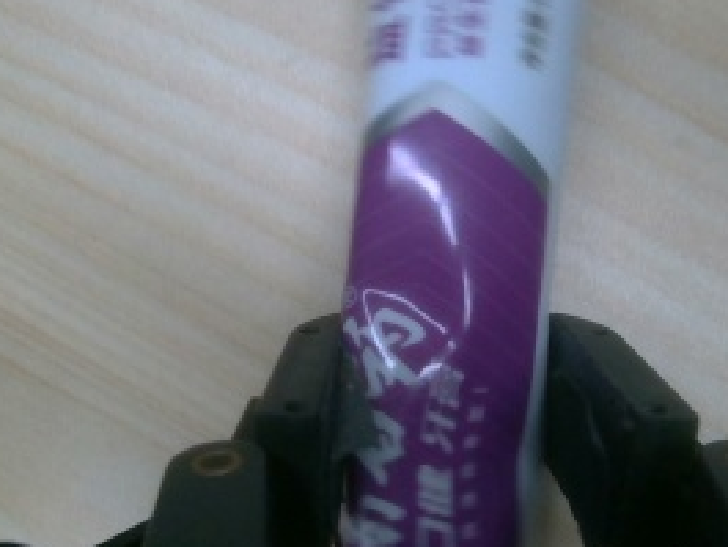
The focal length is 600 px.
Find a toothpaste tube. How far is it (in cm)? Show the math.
Location: (471, 64)
Edges: (345, 310), (545, 329)
Span in the image = √((545 - 345)² + (329 - 310)²) = 201 px
Actual span ≈ 2.9 cm
Distance from the camera = focal length × actual span / span in the image = 600 × 2.9 / 201 = 8.7 cm
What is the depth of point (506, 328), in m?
0.082
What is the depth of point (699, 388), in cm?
11.7
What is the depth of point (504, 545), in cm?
8.2
